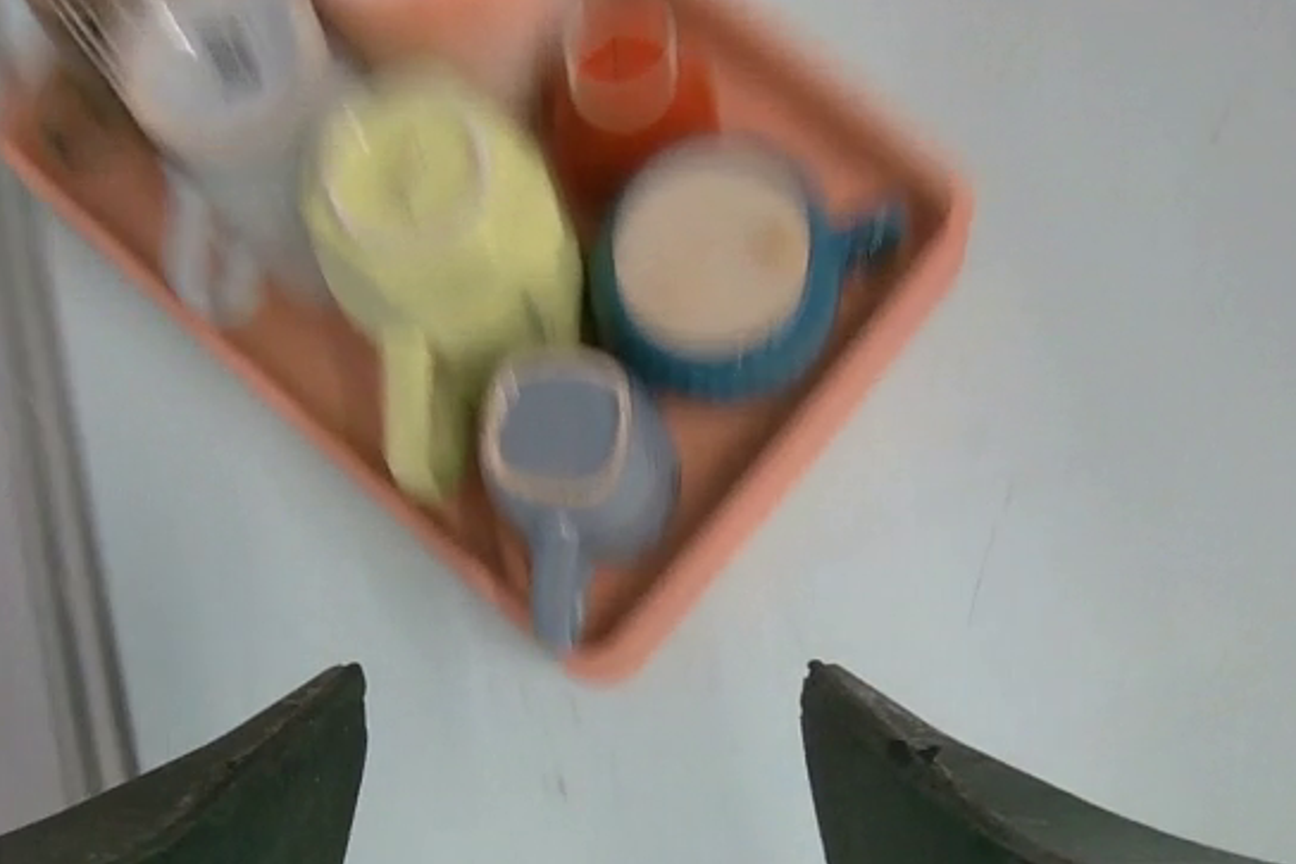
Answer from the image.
Given the orange tray at x=296, y=355 and the mug at x=720, y=260, the farther one from the lens is the orange tray.
A gripper closing on the mug at x=720, y=260 needs an opening of about 8.1 cm.
